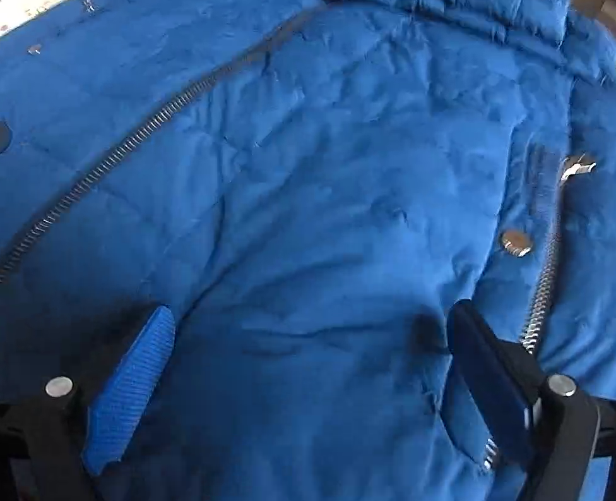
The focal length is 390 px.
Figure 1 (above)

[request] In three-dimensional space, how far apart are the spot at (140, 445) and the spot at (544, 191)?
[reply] About 19.0 cm
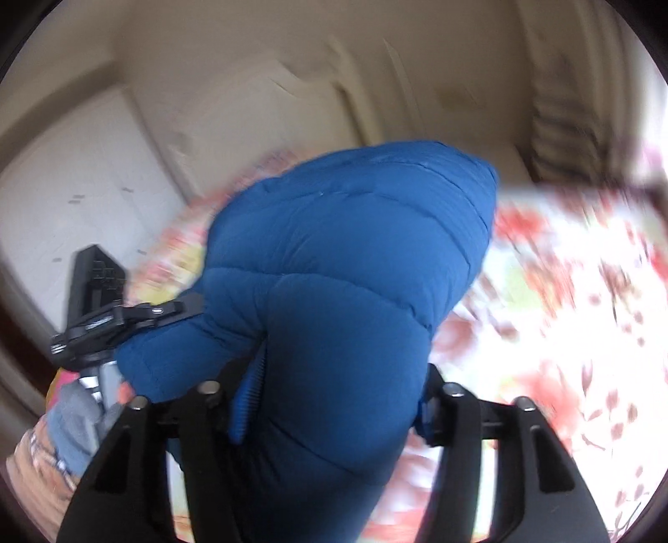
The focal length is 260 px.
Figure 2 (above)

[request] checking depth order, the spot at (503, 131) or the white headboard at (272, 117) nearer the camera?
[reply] The spot at (503, 131)
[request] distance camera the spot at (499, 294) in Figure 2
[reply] About 21.6 cm
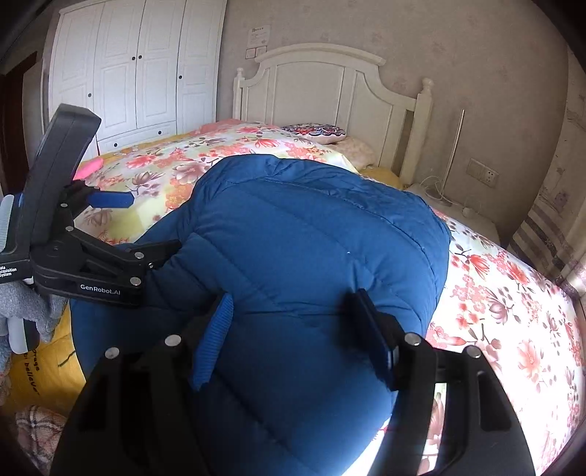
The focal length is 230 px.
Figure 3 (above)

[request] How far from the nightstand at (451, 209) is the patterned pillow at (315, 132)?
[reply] About 72.3 cm
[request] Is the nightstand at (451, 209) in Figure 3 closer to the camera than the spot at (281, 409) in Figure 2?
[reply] No
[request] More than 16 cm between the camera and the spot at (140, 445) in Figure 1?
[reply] No
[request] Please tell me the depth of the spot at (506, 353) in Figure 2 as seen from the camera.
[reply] About 17.4 cm
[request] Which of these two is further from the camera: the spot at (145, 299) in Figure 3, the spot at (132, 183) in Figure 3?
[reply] The spot at (132, 183) in Figure 3
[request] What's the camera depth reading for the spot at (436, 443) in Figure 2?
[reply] About 6.5 cm
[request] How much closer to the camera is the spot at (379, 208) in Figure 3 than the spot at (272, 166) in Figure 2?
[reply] 86.3 cm
